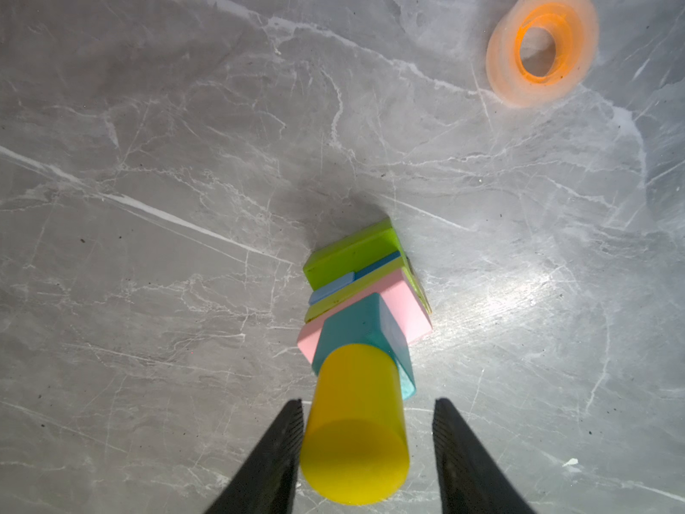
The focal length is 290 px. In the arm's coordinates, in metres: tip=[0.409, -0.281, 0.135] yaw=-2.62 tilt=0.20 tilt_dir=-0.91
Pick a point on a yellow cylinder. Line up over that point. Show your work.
Yellow cylinder: pixel (354, 427)
Going straight down, the gripper lands at: (365, 418)
Error right in the picture ≈ -0.002 m
Error up in the picture ≈ 0.014 m (measured in the arm's xy plane; from this camera angle, the point appears below the landing spot)
Picture right, in the arm's axes = (cos(yaw), sin(yaw)) = (cos(-2.62), sin(-2.62)) = (-0.867, -0.498)
Picture up, in the arm's axes = (-sin(yaw), cos(yaw)) = (0.498, -0.867)
Move = error right × picture right + error up × picture up = -0.002 × (-0.867, -0.498) + 0.014 × (0.498, -0.867) = (0.009, -0.011) m
Goal = tip + move = (0.409, -0.281) + (0.009, -0.011) = (0.418, -0.292) m
Distance to move = √(0.009² + (-0.011)²) = 0.014 m
Already lined up (within 0.02 m)? 0.014 < 0.02, so yes
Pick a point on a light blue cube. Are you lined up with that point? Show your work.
Light blue cube: pixel (331, 286)
Going straight down, the gripper lands at: (365, 418)
Error right in the picture ≈ -0.023 m
Error up in the picture ≈ 0.011 m
Picture right, in the arm's axes = (cos(yaw), sin(yaw)) = (cos(-2.62), sin(-2.62)) = (-0.867, -0.498)
Picture up, in the arm's axes = (-sin(yaw), cos(yaw)) = (0.498, -0.867)
Move = error right × picture right + error up × picture up = -0.023 × (-0.867, -0.498) + 0.011 × (0.498, -0.867) = (0.025, 0.002) m
Goal = tip + move = (0.409, -0.281) + (0.025, 0.002) = (0.434, -0.279) m
Distance to move = √(0.025² + 0.002²) = 0.025 m
Lined up (within 0.02 m)? 0.025 ≥ 0.02, so no
